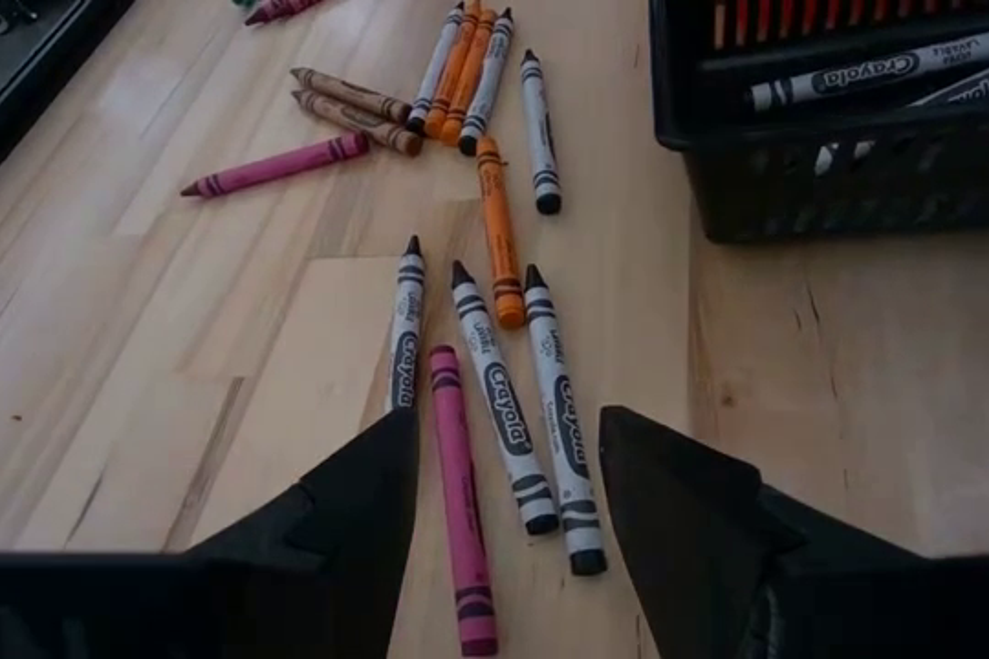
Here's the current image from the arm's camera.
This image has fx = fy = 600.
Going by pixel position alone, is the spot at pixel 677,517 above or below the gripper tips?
below
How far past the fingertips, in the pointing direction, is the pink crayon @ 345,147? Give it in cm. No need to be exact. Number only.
16
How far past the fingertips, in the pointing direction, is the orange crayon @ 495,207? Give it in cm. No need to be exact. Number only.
11
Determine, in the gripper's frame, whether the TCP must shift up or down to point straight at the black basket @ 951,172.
up
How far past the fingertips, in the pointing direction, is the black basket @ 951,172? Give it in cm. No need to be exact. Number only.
4
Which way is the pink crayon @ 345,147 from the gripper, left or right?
left
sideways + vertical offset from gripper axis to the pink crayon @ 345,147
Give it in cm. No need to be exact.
left 6, then up 4
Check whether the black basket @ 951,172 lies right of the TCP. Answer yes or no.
yes
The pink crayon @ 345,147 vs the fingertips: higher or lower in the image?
higher
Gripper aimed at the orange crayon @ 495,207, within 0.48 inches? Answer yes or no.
no
